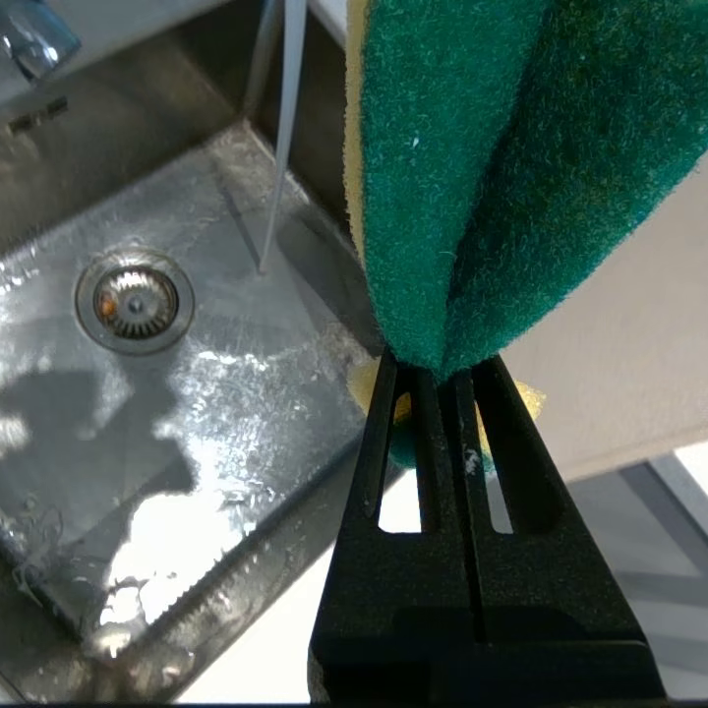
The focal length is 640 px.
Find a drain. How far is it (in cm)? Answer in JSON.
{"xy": [134, 293], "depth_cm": 65.7}
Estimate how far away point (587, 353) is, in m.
0.33
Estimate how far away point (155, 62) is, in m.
0.54
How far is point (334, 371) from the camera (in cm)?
70.4
